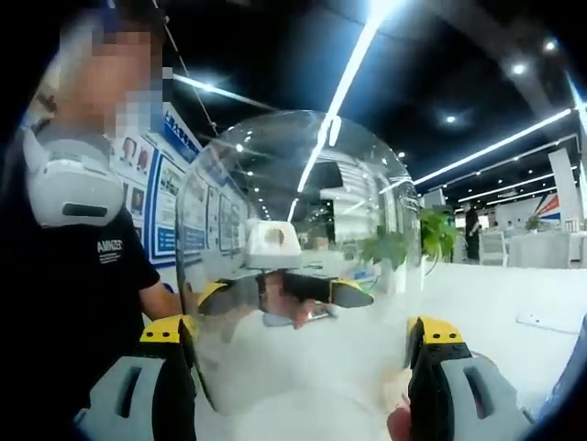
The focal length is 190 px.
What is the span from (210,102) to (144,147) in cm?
142.8

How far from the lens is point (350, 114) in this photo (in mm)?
2597

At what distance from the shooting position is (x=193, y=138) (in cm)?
238.7

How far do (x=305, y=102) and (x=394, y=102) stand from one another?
1296mm

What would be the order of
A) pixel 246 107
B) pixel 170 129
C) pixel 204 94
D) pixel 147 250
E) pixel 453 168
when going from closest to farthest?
pixel 147 250, pixel 170 129, pixel 204 94, pixel 246 107, pixel 453 168

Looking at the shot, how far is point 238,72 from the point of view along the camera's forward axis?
172.7cm

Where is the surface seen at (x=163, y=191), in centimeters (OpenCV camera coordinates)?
(-149.2, -37.6, 169.6)

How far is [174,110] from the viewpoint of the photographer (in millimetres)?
1674

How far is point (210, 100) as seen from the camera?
2144 mm

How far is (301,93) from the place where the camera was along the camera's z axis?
7.057 ft

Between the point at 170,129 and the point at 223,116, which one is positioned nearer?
the point at 170,129

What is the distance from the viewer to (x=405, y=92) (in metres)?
1.884

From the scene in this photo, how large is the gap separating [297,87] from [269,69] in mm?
468

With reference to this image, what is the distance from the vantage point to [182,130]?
2005 millimetres

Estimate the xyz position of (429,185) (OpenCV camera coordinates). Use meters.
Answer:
(3.393, -1.085, 4.229)

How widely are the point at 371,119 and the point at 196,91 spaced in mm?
2638

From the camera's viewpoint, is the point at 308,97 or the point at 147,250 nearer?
the point at 147,250
